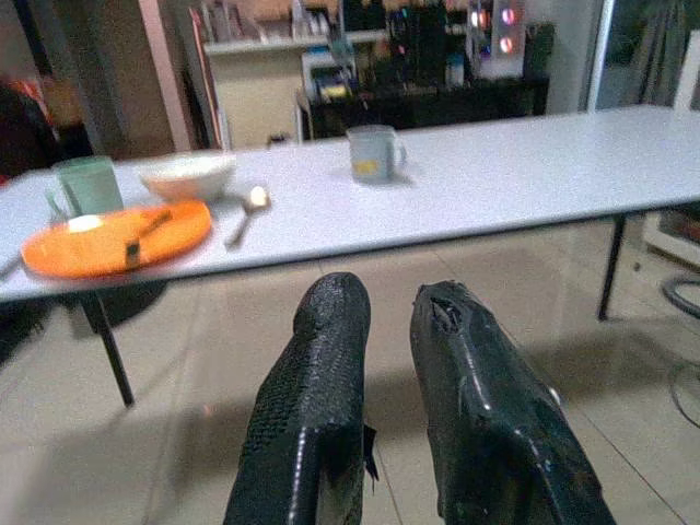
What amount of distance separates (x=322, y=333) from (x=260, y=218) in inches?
23.17

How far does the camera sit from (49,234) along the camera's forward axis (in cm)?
59.3

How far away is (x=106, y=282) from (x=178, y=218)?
0.582ft

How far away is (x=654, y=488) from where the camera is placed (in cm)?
95.5

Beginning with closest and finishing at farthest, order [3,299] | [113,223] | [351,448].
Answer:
[351,448] → [3,299] → [113,223]

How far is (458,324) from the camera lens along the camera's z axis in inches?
2.97

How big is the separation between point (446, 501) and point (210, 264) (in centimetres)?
48.1

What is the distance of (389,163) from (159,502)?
89.1 centimetres

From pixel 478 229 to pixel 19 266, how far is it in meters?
0.57

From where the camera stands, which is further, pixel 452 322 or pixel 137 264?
pixel 137 264

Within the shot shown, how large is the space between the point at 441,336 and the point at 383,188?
2.198 feet

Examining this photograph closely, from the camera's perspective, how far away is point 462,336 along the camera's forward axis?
72mm

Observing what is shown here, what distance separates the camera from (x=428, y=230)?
0.56 meters

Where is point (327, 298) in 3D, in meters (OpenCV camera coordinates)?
(-0.005, 0.007, 0.085)

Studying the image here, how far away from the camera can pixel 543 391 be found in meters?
0.07

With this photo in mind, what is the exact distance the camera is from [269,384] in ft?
0.23

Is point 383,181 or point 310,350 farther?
point 383,181

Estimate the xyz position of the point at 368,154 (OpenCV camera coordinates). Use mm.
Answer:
(24, -181, 750)

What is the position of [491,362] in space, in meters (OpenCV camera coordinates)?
(0.021, 0.015, 0.067)

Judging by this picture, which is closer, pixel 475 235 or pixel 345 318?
pixel 345 318

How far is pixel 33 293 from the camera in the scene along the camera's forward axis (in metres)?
0.48

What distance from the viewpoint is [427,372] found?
0.273ft

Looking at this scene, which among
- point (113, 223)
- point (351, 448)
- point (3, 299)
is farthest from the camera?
point (113, 223)
